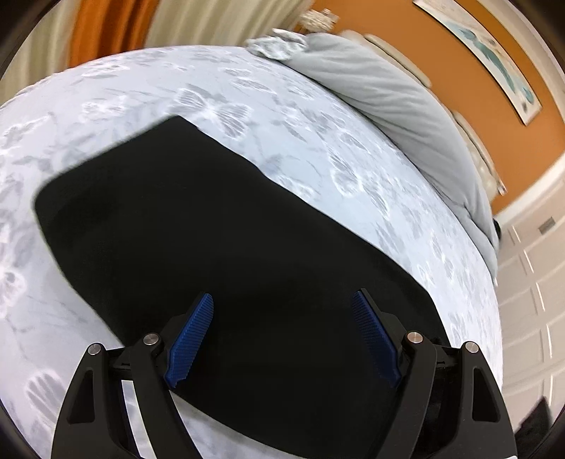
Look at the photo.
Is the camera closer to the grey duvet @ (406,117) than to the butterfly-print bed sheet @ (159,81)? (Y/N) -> N
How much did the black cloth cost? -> Can't tell from the photo.
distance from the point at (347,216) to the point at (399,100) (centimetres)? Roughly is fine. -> ~63 cm
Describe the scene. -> A black cloth is spread over a bed with a pale, grey-patterned sheet, and plain grey bedding is bunched along the far edge. A black gripper with blue pads reaches in from the bottom. Behind the bed is an orange wall with a framed picture.
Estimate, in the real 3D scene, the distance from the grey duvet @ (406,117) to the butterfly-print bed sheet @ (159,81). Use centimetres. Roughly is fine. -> ~75 cm
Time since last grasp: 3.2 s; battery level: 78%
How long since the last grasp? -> The last grasp was 3.2 s ago.
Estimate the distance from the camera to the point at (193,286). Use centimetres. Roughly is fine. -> ~13 cm
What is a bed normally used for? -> It is normally used for sleeping or resting.
